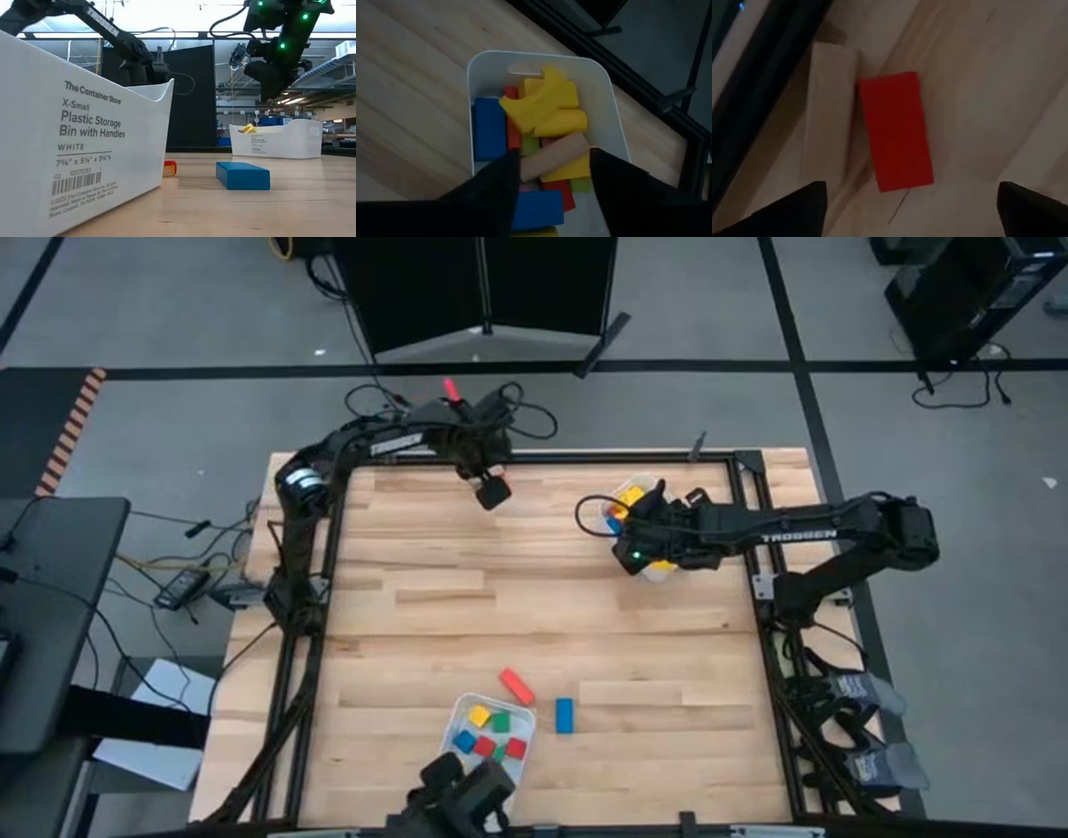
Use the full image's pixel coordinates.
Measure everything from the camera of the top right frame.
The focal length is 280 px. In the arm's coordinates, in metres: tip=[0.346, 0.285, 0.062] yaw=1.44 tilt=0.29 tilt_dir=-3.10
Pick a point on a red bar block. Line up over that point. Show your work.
Red bar block: at (896, 131)
Going straight down, the gripper lands at: (912, 178)
Offset right in the image ≈ -0.008 m
Offset up in the image ≈ 0.024 m
Image right, in the arm's axes = (cos(yaw), sin(yaw)) = (cos(1.44), sin(1.44)) = (0.130, 0.991)
Image up, in the arm's axes = (-sin(yaw), cos(yaw)) = (-0.991, 0.130)
Move = offset right × image right + offset up × image up = -0.008 × (0.130, 0.991) + 0.024 × (-0.991, 0.130) = (-0.025, -0.005) m
Goal = tip + move = (0.346, 0.285) + (-0.025, -0.005) = (0.321, 0.280) m
Length of the move = √((-0.025)² + (-0.005)²) = 0.025 m
Lined up before the move (within 0.02 m)? 0.025 ≥ 0.02, so no
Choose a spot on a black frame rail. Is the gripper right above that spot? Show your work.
Black frame rail: at (776, 66)
Going straight down, the gripper lands at: (912, 178)
Offset right in the image ≈ -0.070 m
Offset up in the image ≈ 0.058 m
Image right, in the arm's axes = (cos(yaw), sin(yaw)) = (cos(1.44), sin(1.44)) = (0.130, 0.991)
Image up, in the arm's axes = (-sin(yaw), cos(yaw)) = (-0.991, 0.130)
Move = offset right × image right + offset up × image up = -0.070 × (0.130, 0.991) + 0.058 × (-0.991, 0.130) = (-0.067, -0.062) m
Goal = tip + move = (0.346, 0.285) + (-0.067, -0.062) = (0.279, 0.223) m
Length of the move = √((-0.067)² + (-0.062)²) = 0.091 m
Lined up (within 0.02 m)? 0.091 ≥ 0.02, so no
